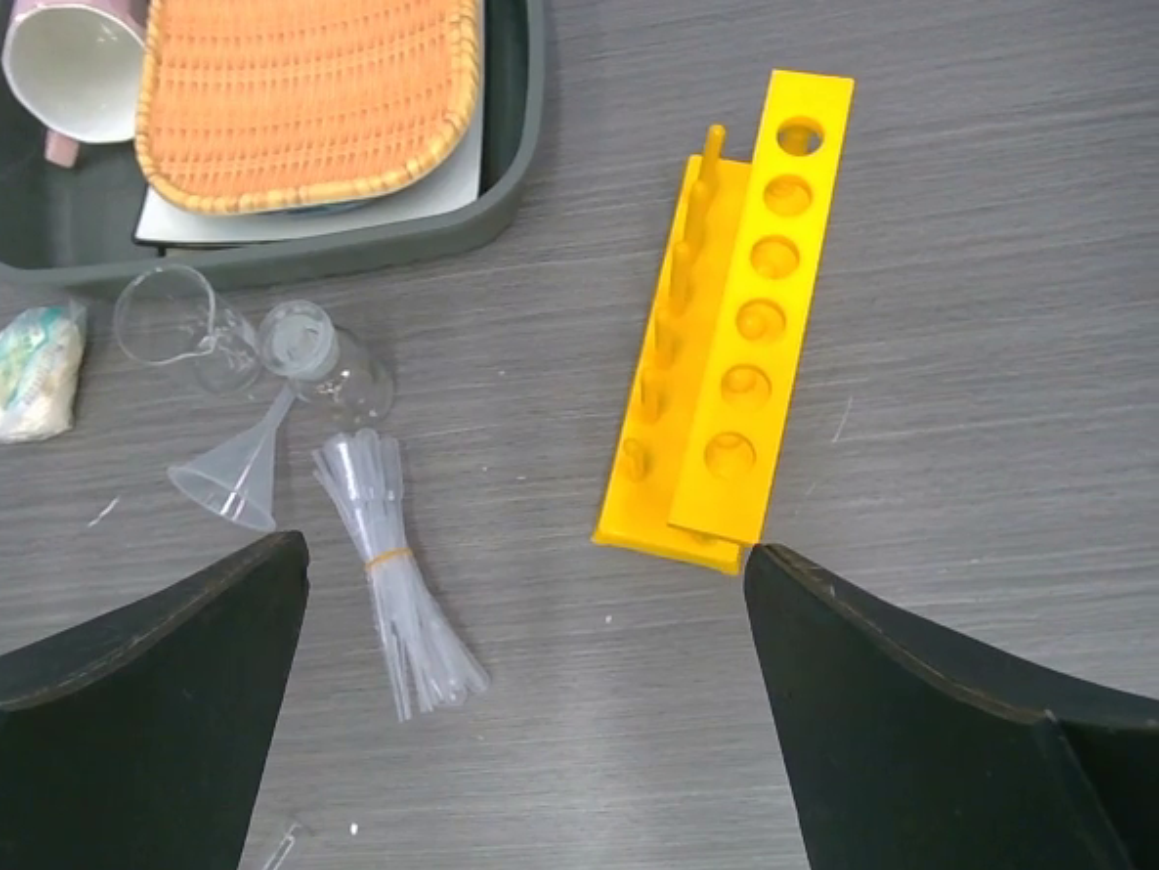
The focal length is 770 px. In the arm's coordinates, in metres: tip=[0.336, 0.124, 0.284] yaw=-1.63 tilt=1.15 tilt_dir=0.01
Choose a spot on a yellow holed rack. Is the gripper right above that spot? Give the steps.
Yellow holed rack: pixel (718, 362)
Where the gripper would land: (611, 638)
Gap right in the picture ~ 0.056 m
Gap up in the picture ~ 0.114 m
Picture right, in the arm's axes = (cos(yaw), sin(yaw)) = (cos(-1.63), sin(-1.63)) = (-0.059, -0.998)
Picture up, in the arm's axes = (-sin(yaw), cos(yaw)) = (0.998, -0.059)
Move = gap right * picture right + gap up * picture up = 0.056 * (-0.059, -0.998) + 0.114 * (0.998, -0.059) = (0.110, -0.063) m
New position = tip + move = (0.336, 0.124) + (0.110, -0.063) = (0.446, 0.061) m
Length of the move = sqrt(0.110**2 + (-0.063)**2) = 0.127 m
Lined up (within 0.02 m)? 0.127 >= 0.02, so no
